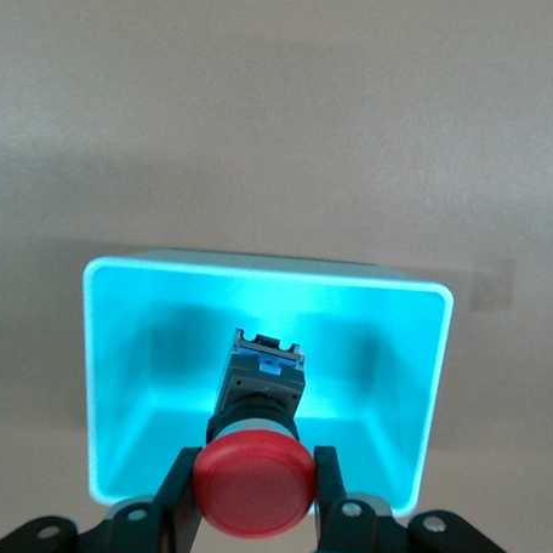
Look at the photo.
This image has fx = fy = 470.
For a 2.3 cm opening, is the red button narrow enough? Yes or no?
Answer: no
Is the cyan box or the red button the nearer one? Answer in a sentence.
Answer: Between the cyan box and the red button, the one that comes first in depth is the red button.
